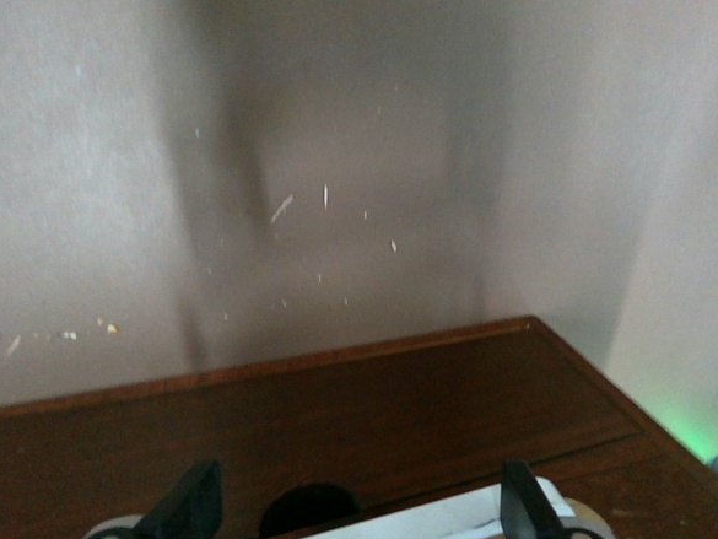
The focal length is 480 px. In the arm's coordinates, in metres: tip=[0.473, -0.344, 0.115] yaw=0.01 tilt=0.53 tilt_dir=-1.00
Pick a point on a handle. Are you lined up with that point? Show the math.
Handle: at (399, 537)
Going straight down, the gripper lands at: (359, 479)
Gap right in the picture ≈ 0.006 m
Gap up in the picture ≈ 0.001 m
Picture right, in the arm's axes = (cos(yaw), sin(yaw)) = (cos(0.01), sin(0.01)) = (1.000, 0.010)
Picture up, in the arm's axes = (-sin(yaw), cos(yaw)) = (-0.010, 1.000)
Move = gap right × picture right + gap up × picture up = 0.006 × (1.000, 0.010) + 0.001 × (-0.010, 1.000) = (0.006, 0.001) m
New position = tip + move = (0.473, -0.344) + (0.006, 0.001) = (0.479, -0.343) m
Distance to move = √(0.006² + 0.001²) = 0.006 m
Lined up (within 0.02 m)? 0.006 < 0.02, so yes
